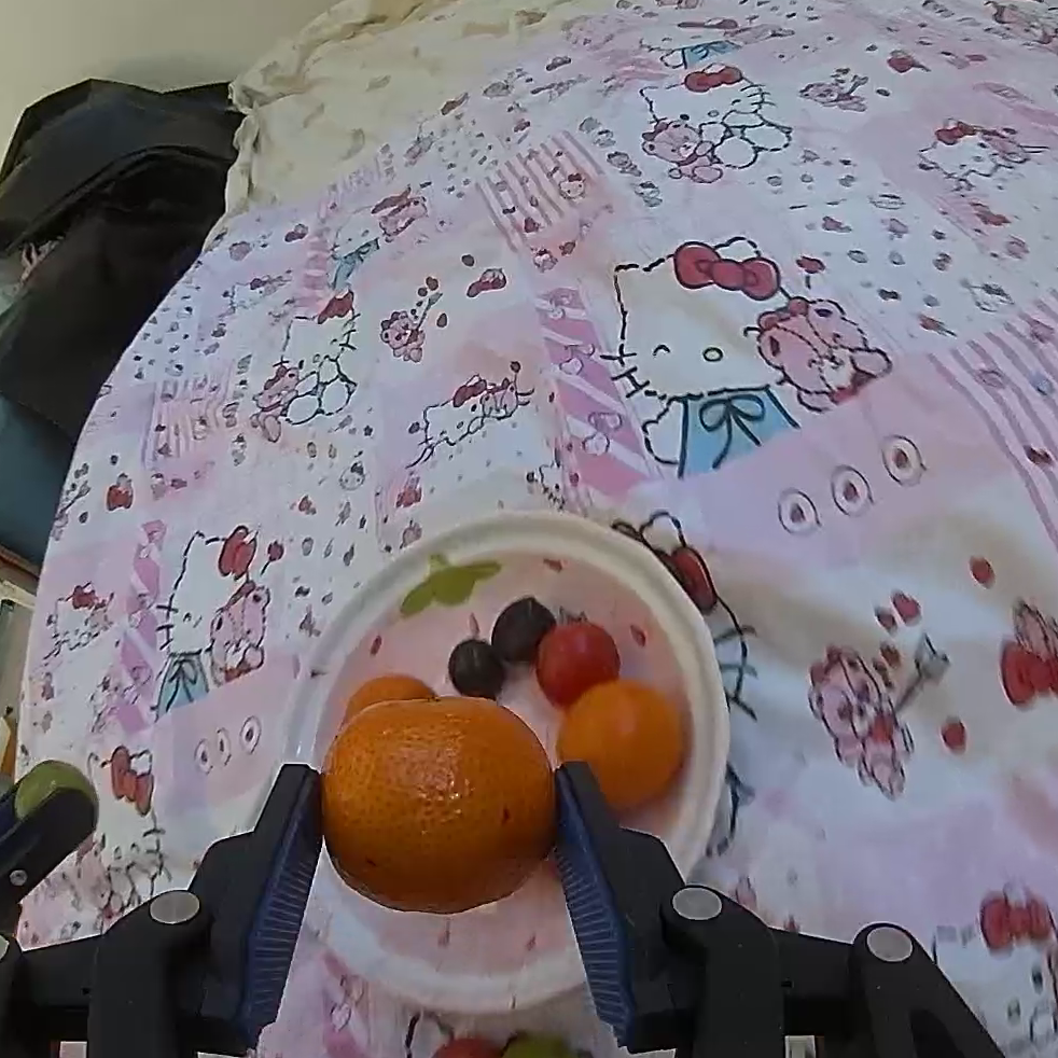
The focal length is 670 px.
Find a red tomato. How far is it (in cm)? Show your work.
Location: (579, 656)
Endpoints: (537, 679), (611, 637)
Apparent span = √((611 - 537)² + (679 - 637)²) = 85 px
True span ≈ 3.1 cm
Distance from the camera = focal length · true span / apparent span = 670 · 3.1 / 85 = 24.4 cm
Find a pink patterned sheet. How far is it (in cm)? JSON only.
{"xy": [884, 267], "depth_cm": 20.5}
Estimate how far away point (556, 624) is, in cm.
26.2
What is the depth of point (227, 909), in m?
0.077
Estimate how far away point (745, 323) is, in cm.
24.3
